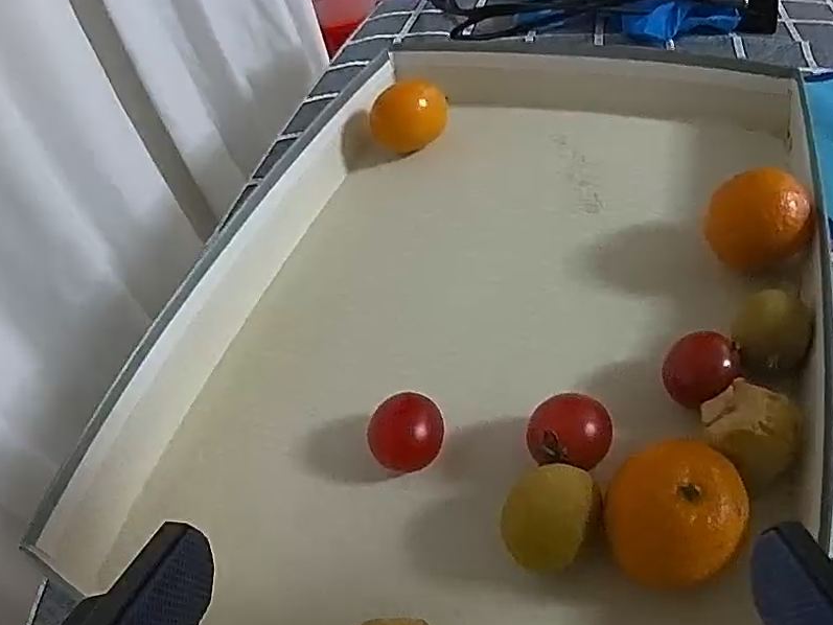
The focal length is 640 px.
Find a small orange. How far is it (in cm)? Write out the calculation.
Pixel: (408, 114)
Edge pixels: (369, 136), (447, 97)
Size in the image = sqrt((447 - 369)^2 + (136 - 97)^2) = 87 px
Physical size: about 4.0 cm
Distance from the camera = focal length * physical size / size in the image = 640 * 4.0 / 87 = 29.4 cm
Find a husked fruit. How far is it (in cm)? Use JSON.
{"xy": [756, 434], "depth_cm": 15.1}
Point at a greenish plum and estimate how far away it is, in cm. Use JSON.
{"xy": [549, 516], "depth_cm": 14.8}
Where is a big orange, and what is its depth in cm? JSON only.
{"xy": [676, 513], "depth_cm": 13.6}
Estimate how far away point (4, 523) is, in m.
0.45
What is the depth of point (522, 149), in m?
0.28
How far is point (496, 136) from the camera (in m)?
0.29
